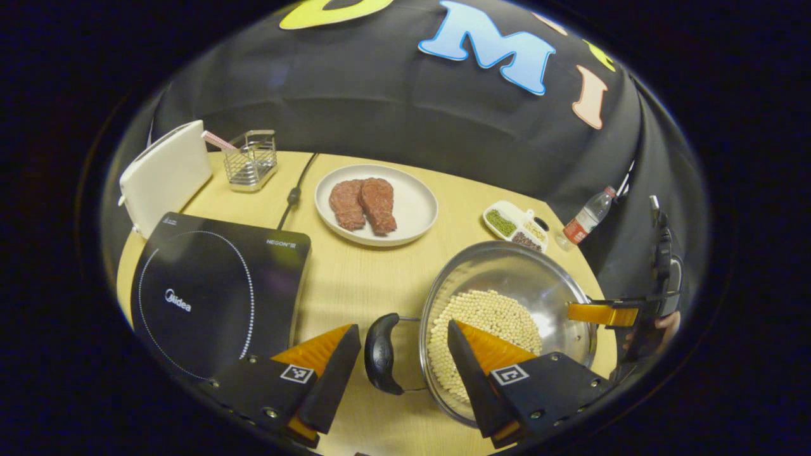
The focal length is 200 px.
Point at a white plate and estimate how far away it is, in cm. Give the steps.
Pixel: (415, 211)
Endpoints: (316, 205), (438, 205)
Span in pixels = 438 - 316 = 122 px
Physical span: about 21.8 cm
Depth = focal length * physical span / span in pixels = 200 * 21.8 / 122 = 35.7 cm
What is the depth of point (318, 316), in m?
0.209
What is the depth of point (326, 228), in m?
0.310
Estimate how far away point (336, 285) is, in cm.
24.7
